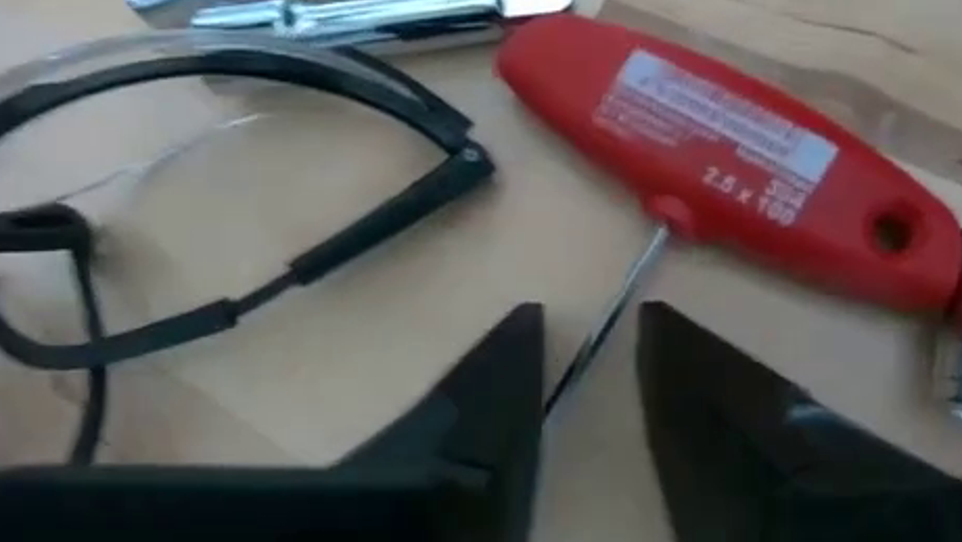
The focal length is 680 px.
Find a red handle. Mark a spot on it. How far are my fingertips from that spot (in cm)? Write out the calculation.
Where the fingertips would meet: at (593, 321), depth: about 10.9 cm
Red handle: at (745, 170), depth: about 8.4 cm
Ahead = object depth - fingertip depth = 8.4 - 10.9 = -2.5 cm
Right of the fingertips: about 1.6 cm
Down from the fingertips: about -2.3 cm
Distance = sqrt(ahead^2 + right^2 + down^2) = sqrt((-2.5)^2 + 1.6^2 + (-2.3)^2) = 3.8 cm
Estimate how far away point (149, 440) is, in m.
0.09
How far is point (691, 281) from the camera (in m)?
0.09
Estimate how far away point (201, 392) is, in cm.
9.2
